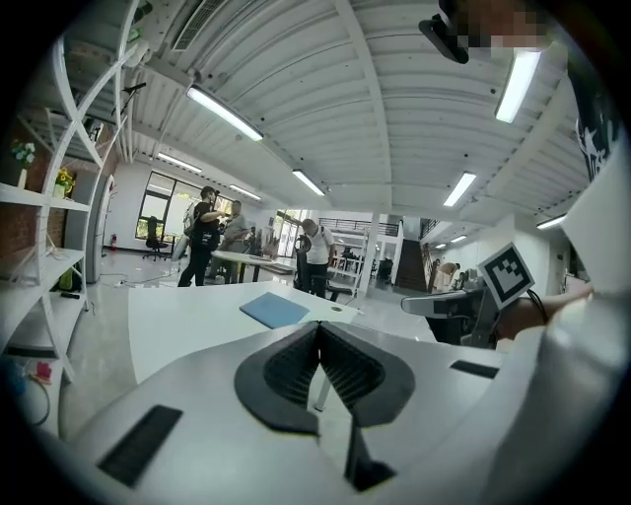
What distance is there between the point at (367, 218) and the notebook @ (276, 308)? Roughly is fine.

501 cm

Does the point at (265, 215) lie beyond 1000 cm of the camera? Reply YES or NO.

NO

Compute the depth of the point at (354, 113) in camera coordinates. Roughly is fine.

153 cm

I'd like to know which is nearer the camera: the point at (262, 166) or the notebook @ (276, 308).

the notebook @ (276, 308)

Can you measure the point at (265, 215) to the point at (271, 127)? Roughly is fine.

328 cm

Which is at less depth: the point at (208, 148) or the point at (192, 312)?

the point at (192, 312)

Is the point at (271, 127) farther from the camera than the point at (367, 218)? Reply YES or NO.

NO

